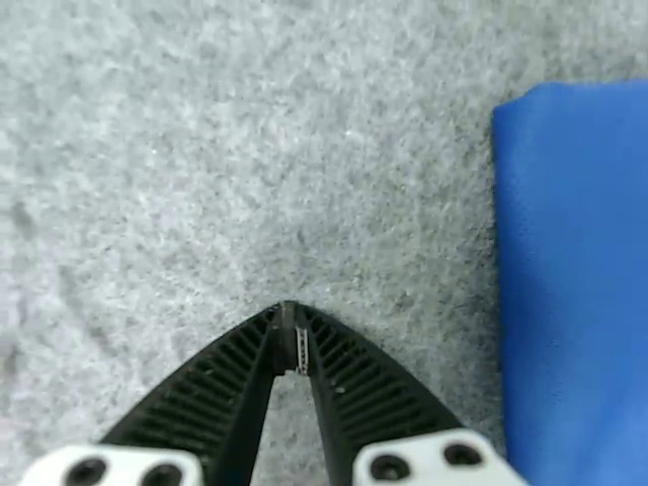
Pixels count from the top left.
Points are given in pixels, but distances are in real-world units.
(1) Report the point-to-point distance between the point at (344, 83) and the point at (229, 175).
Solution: 0.032 m
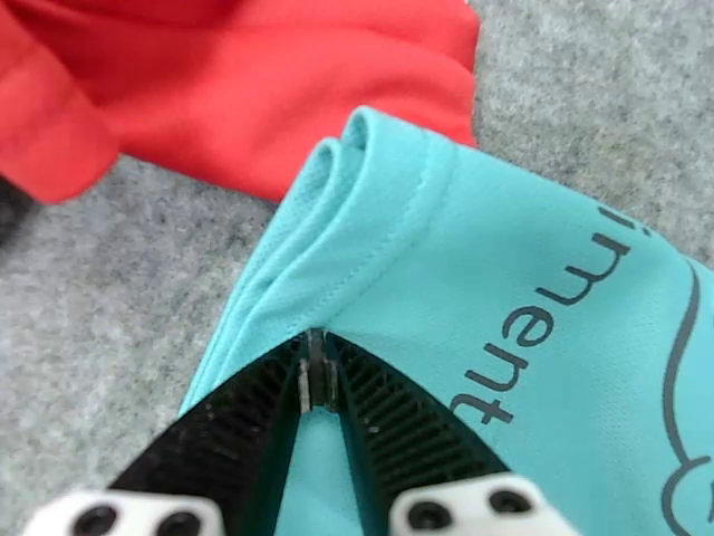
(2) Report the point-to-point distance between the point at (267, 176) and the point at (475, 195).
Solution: 0.048 m
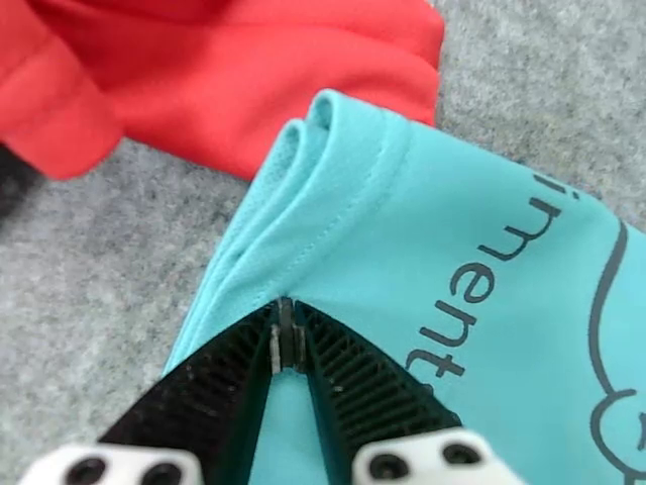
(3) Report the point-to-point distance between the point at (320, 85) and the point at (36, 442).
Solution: 0.125 m
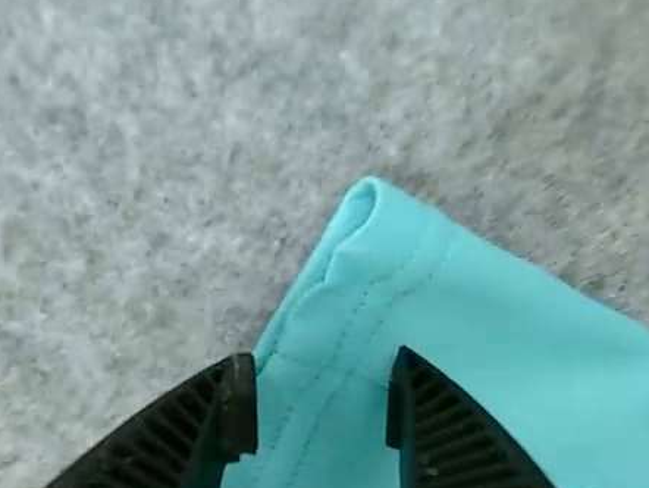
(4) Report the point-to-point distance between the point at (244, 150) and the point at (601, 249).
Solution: 0.079 m
